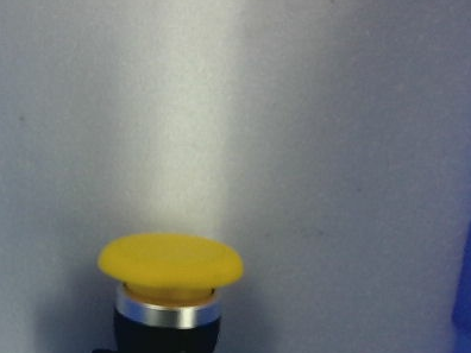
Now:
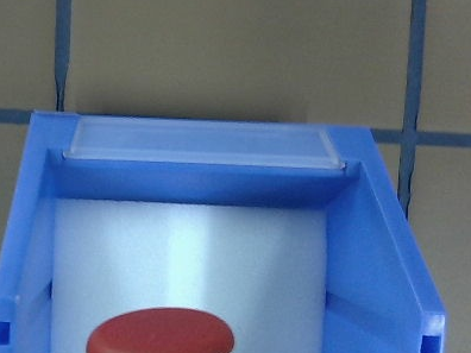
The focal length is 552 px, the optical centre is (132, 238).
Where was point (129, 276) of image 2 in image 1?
out of view
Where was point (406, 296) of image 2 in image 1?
out of view
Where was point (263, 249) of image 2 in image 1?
out of view
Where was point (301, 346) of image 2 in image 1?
[458, 60]
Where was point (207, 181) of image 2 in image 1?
out of view
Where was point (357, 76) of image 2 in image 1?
out of view
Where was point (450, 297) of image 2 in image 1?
out of view
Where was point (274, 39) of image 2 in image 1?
out of view
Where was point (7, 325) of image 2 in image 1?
out of view
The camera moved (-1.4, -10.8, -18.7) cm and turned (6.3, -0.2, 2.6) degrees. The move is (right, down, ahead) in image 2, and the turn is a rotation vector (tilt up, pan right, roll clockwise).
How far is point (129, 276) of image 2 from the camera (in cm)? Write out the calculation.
In image 1: out of view, so can't triangulate
Estimated depth ≈ 34.9 cm
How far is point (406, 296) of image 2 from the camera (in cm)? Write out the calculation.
In image 1: out of view, so can't triangulate
Estimated depth ≈ 25.7 cm
